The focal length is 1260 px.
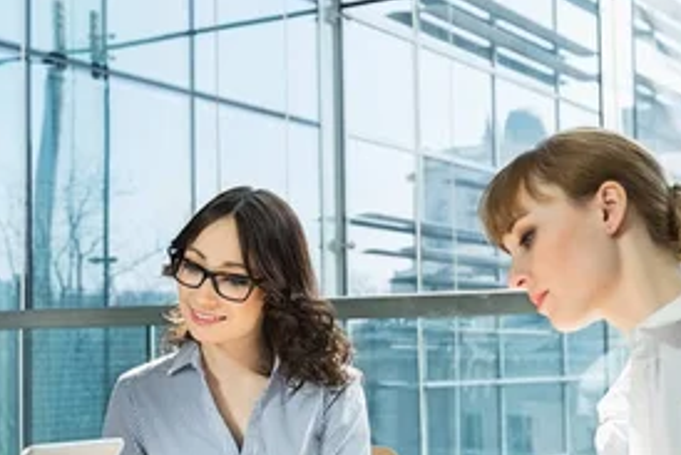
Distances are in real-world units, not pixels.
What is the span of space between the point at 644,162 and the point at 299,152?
776 centimetres

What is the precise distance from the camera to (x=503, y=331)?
593 cm

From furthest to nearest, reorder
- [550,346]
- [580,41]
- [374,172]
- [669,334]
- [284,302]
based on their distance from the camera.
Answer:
[374,172], [580,41], [550,346], [284,302], [669,334]

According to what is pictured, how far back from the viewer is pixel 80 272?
8280mm

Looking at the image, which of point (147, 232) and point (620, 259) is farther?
point (147, 232)

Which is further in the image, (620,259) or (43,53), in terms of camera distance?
(43,53)

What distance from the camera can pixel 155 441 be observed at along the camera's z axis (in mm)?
2331

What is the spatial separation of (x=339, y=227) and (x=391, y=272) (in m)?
0.66

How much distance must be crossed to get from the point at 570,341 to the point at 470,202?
326 centimetres

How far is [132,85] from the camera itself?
28.6ft

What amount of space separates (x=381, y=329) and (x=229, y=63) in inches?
147

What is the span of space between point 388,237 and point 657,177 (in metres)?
7.07

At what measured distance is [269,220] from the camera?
241 centimetres

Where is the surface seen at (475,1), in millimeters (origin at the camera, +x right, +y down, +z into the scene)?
(859, -1446, 8244)

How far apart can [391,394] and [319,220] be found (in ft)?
9.35

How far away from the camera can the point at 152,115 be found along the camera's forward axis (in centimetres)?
881

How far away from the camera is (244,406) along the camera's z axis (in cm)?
239

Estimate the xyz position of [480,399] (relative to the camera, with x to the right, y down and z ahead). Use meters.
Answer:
(0.66, 0.81, 5.99)

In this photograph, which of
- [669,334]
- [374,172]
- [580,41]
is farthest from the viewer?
[374,172]

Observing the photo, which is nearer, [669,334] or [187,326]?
[669,334]

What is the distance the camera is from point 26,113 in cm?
788

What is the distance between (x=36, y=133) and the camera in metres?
8.04

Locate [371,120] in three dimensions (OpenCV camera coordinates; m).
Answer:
(0.21, -0.75, 8.96)
